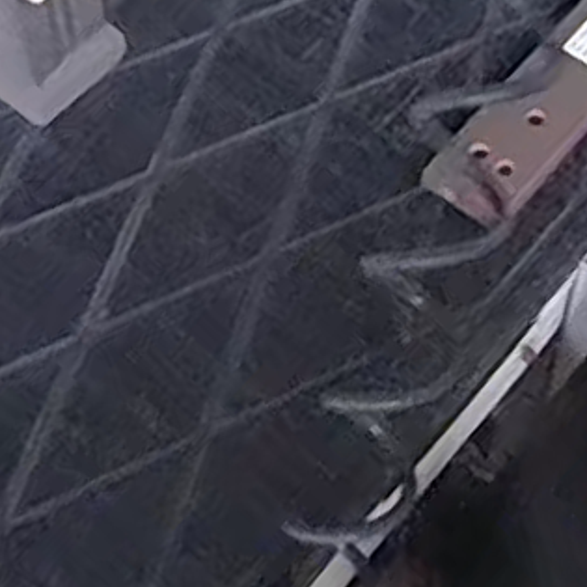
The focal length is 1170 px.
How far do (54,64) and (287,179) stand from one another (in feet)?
0.532

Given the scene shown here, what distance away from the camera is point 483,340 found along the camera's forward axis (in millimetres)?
676

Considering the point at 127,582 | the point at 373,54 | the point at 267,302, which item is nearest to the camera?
the point at 127,582

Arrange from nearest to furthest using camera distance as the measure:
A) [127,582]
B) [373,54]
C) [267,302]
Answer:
[127,582]
[267,302]
[373,54]

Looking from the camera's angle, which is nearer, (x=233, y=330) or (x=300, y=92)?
(x=233, y=330)

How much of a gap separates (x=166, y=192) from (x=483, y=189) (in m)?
0.197

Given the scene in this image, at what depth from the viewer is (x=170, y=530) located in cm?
64.6

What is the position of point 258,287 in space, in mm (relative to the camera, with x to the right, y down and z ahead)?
(-21, -3, 707)

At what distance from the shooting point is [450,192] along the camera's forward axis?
2.347 feet

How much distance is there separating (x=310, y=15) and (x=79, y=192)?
8.00 inches

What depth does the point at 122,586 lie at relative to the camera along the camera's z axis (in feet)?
2.075

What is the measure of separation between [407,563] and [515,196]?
0.977ft

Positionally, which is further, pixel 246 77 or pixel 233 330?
pixel 246 77

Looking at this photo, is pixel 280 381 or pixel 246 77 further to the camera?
pixel 246 77

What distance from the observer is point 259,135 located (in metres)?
0.752

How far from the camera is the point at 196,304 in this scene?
0.703 m

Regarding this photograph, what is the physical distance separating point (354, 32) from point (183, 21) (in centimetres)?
11.6

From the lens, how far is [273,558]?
63.8 centimetres

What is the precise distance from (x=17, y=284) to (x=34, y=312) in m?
0.023

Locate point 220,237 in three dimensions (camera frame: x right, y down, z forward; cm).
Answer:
(-4.4, -3.4, 72.2)

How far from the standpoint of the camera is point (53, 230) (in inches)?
28.67

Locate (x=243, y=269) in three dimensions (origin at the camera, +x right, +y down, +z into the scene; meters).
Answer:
(-0.030, -0.015, 0.711)

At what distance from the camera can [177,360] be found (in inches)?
27.06
